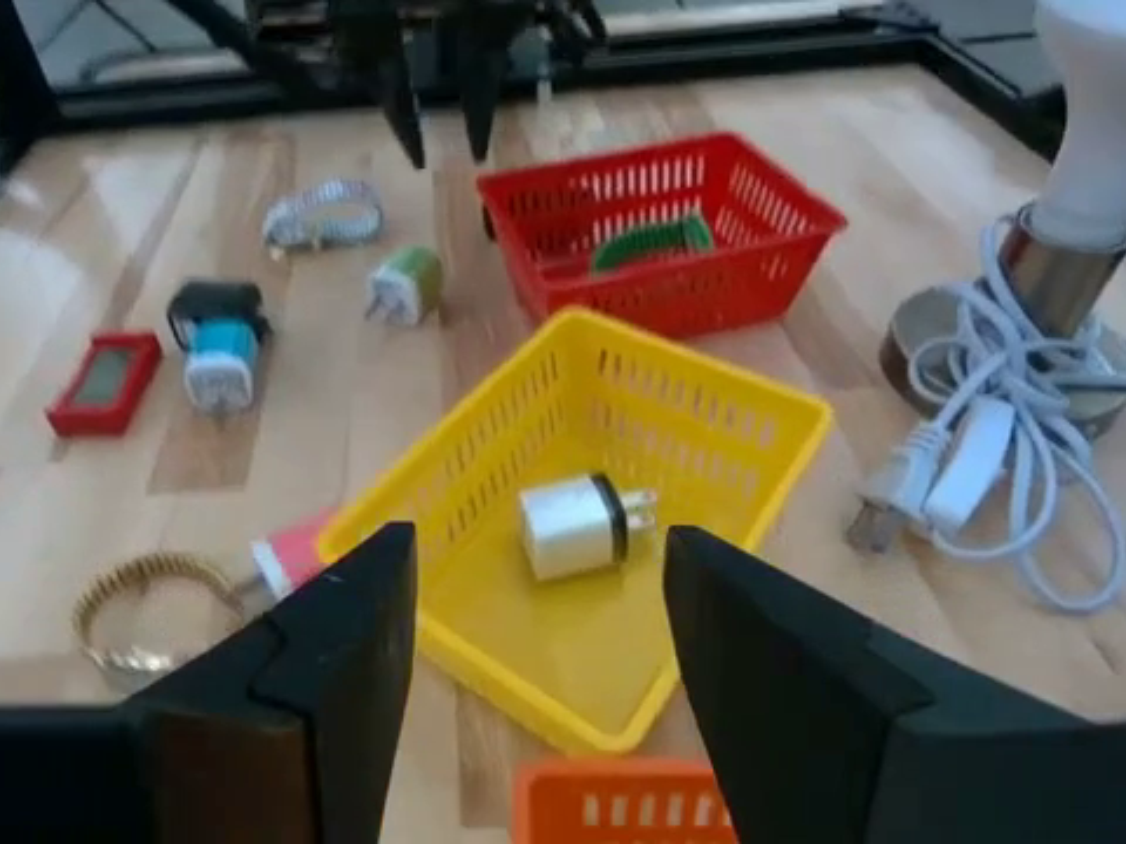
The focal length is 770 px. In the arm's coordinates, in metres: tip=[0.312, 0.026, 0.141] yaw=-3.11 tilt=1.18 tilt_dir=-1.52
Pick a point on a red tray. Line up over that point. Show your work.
Red tray: at (559, 207)
Where the gripper would land: (542, 819)
Error right in the image ≈ 0.031 m
Error up in the image ≈ 0.323 m
Image right, in the arm's axes = (cos(yaw), sin(yaw)) = (cos(-3.11), sin(-3.11)) = (-1.000, -0.032)
Image up, in the arm's axes = (-sin(yaw), cos(yaw)) = (0.032, -1.000)
Move = error right × image right + error up × image up = 0.031 × (-1.000, -0.032) + 0.323 × (0.032, -1.000) = (-0.021, -0.324) m
Goal = tip + move = (0.312, 0.026) + (-0.021, -0.324) = (0.291, -0.298) m
Distance to move = √((-0.021)² + (-0.324)²) = 0.325 m
Lined up to begin with (within 0.02 m)? 0.325 ≥ 0.02, so no
